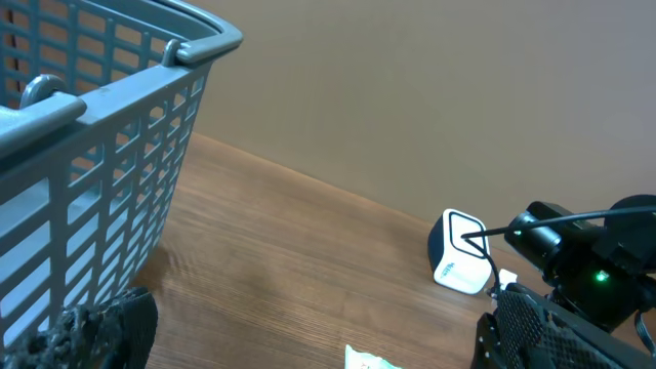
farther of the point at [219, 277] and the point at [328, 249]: The point at [328, 249]
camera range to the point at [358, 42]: 23 inches
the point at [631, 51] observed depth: 21 inches
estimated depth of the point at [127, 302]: 3 inches
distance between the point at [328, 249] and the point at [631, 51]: 23 inches
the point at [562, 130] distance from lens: 24 inches
